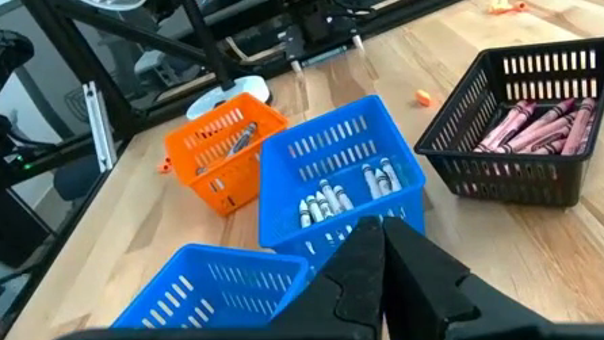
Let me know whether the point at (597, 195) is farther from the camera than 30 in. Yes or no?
no
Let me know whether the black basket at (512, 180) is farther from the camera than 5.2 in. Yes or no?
yes
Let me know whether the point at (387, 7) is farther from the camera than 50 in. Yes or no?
no
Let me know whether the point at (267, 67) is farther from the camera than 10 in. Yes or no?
yes
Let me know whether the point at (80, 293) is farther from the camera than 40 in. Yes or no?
no
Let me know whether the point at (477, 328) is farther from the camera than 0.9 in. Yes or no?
yes
